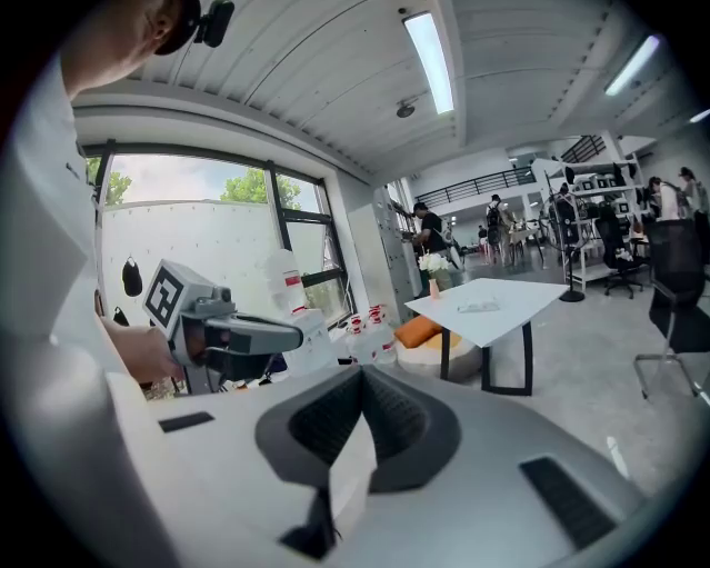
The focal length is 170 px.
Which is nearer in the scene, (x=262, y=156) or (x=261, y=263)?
(x=261, y=263)

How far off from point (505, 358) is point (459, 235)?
23.619 feet

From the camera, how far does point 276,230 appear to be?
1706 mm

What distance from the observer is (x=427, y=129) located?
6.180 feet

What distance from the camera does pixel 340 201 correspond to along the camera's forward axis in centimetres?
233.1

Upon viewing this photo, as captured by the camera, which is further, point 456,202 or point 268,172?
point 456,202

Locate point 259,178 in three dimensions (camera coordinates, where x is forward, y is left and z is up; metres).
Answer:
(1.588, 1.114, 1.209)

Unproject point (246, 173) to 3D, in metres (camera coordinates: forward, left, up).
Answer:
(1.451, 1.209, 1.198)

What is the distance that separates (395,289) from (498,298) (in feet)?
4.995

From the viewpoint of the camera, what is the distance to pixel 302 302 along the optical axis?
4.062ft

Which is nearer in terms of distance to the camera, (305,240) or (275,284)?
(275,284)

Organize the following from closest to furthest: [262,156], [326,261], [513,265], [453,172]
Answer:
1. [262,156]
2. [326,261]
3. [513,265]
4. [453,172]

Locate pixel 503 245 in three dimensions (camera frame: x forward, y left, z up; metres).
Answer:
(2.842, -3.245, 0.834)

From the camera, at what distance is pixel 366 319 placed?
1833 millimetres

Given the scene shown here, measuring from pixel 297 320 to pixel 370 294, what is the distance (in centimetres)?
147.3

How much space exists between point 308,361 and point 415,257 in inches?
110.97

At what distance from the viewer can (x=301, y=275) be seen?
1971 mm

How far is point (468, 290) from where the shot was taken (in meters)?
0.999

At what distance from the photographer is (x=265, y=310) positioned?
1529mm

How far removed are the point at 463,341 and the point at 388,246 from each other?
1.516m

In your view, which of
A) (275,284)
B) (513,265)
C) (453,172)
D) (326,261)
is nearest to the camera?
(275,284)

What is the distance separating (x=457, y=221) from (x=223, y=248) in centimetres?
832.2

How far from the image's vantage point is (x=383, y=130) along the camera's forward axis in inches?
73.39
